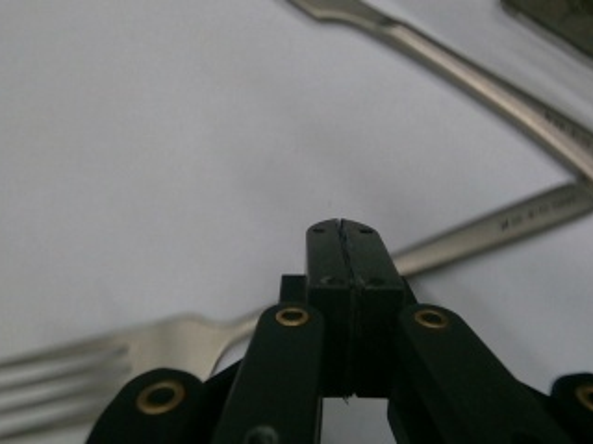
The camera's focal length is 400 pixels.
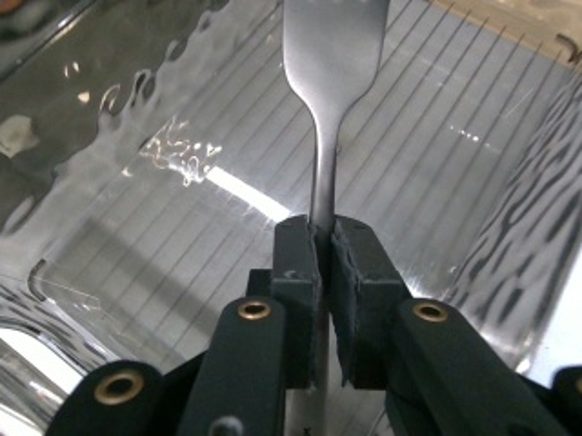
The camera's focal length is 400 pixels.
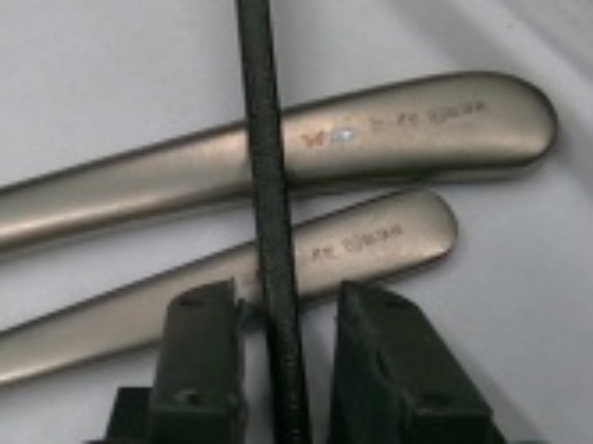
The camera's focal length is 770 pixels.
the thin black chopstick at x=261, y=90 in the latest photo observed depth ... 124 millimeters.
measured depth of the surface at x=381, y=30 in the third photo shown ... 137 millimeters.
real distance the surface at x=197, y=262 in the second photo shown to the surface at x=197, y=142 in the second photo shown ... 58 millimeters.
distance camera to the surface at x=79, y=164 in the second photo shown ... 156 millimeters.
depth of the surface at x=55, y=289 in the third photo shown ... 116 millimeters.
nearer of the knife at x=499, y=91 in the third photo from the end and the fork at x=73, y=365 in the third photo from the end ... The fork.
